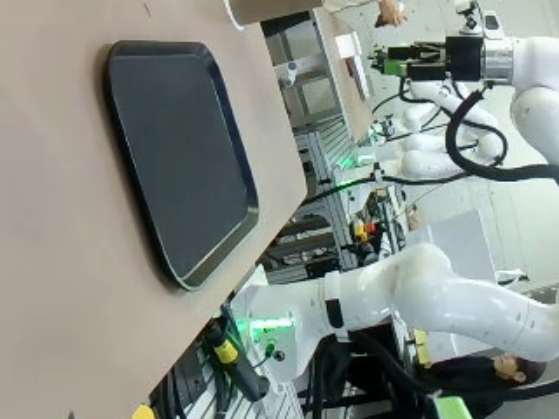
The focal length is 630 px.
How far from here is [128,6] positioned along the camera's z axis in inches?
27.36

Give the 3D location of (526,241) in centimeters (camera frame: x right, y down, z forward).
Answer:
(200.4, 26.3, 488.4)

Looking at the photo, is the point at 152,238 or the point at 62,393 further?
the point at 152,238

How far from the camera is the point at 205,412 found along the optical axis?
0.879 meters

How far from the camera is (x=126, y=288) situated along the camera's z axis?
53.1 centimetres

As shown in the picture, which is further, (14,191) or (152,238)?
(152,238)

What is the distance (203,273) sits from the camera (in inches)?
27.07

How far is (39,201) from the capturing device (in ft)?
1.436

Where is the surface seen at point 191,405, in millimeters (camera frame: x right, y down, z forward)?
(-121, 273, 848)

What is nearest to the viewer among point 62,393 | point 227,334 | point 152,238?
point 62,393

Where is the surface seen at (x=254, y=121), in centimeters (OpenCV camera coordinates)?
(-4.4, -15.4, 110.4)

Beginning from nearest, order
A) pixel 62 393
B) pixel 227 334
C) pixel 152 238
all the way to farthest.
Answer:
pixel 62 393 < pixel 152 238 < pixel 227 334

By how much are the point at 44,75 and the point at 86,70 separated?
0.259 ft

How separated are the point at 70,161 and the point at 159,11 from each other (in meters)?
0.373

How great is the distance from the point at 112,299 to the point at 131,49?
0.282 metres

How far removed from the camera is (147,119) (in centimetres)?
66.2

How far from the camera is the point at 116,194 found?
55.5 centimetres

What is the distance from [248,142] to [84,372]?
2.151ft

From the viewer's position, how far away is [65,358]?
42.0cm

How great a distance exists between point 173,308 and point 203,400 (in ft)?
1.092

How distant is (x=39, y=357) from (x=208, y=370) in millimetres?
555

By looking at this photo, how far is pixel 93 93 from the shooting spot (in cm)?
56.2
